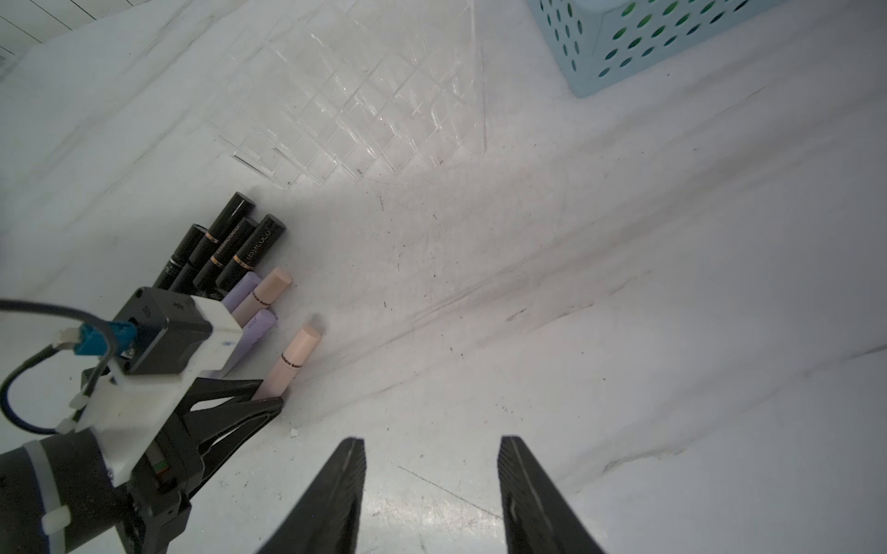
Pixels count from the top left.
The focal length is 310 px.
The blue basket located at (599, 58) doesn't move. Which way, right or left, does the black lipsticks located at (230, 240) need to travel in the image to reach it?
(A) right
(B) left
A
To be placed on the pale pink tube located at (298, 357), does the black lipsticks located at (230, 240) have to go down or up in the frame?
(A) up
(B) down
B
Is the gripper horizontally offset to the right of the pale pink tube located at (298, 357)?
(A) No
(B) Yes
B
If the camera-carrying gripper advances 9in, do the fingertips stop short of the point even with the pale pink tube located at (298, 357)?
(A) No
(B) Yes
A
in the photo, does the blue basket located at (599, 58) have to go down or up to get to the black lipsticks located at (230, 240)?
(A) down
(B) up
A
